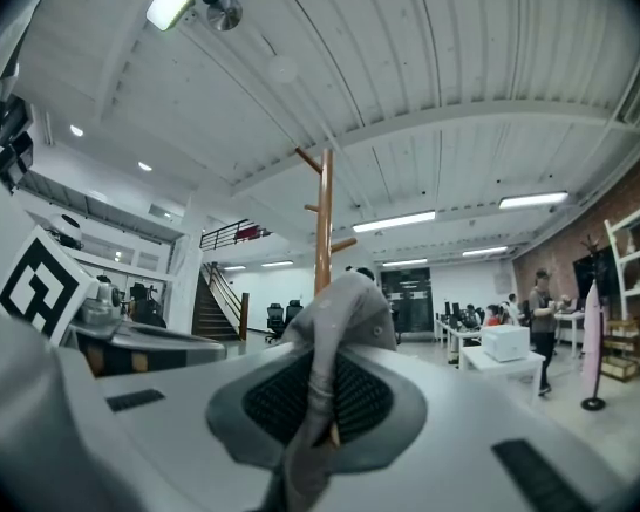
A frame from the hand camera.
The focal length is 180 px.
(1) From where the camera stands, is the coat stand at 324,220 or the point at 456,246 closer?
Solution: coat stand at 324,220
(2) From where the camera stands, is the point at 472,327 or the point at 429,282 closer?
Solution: point at 472,327
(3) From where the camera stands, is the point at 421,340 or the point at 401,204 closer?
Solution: point at 401,204
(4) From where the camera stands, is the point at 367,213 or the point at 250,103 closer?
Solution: point at 250,103
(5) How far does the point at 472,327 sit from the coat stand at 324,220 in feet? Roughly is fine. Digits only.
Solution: 11
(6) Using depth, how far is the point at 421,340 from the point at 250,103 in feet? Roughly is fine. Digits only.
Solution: 21
